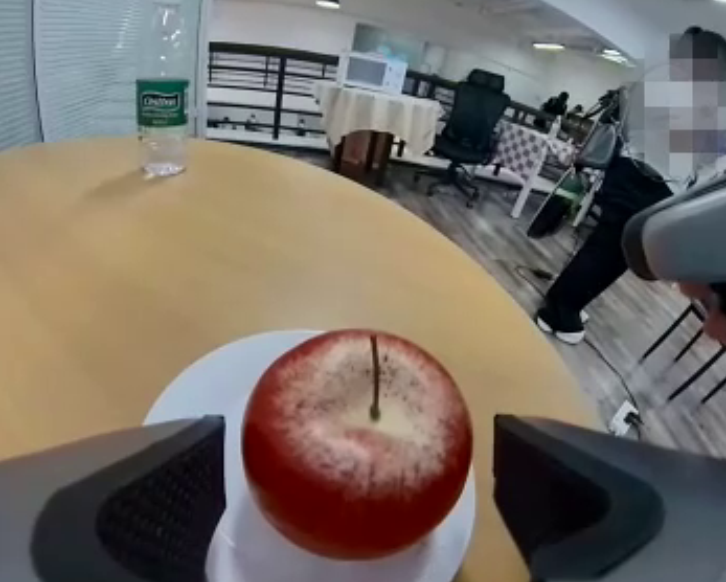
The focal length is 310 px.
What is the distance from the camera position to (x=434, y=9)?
3.131 metres

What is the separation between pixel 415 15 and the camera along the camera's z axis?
3.169 m

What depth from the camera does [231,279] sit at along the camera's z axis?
233 mm

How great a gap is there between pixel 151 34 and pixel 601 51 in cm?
555.6

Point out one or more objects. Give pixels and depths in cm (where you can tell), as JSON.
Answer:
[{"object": "red apple", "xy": [358, 442], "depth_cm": 8.4}, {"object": "water bottle", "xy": [164, 107]}, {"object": "person", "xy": [634, 204]}]

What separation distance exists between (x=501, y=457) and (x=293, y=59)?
354.7cm

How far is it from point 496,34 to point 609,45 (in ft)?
5.000

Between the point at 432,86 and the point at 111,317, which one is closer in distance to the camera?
the point at 111,317

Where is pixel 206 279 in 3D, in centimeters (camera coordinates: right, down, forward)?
(-12.0, -0.8, 22.6)

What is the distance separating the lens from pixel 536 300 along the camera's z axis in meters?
1.662

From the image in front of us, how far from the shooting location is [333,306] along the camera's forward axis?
0.756 feet

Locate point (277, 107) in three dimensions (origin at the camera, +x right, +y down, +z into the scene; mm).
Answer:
(-848, -1801, 2754)

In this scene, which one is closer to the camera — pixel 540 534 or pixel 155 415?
pixel 540 534

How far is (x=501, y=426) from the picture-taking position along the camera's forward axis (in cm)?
10.1

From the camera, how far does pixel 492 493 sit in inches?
5.47

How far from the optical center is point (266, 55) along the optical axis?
256.0 centimetres

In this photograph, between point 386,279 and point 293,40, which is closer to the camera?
point 386,279

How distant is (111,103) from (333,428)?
1.814 meters
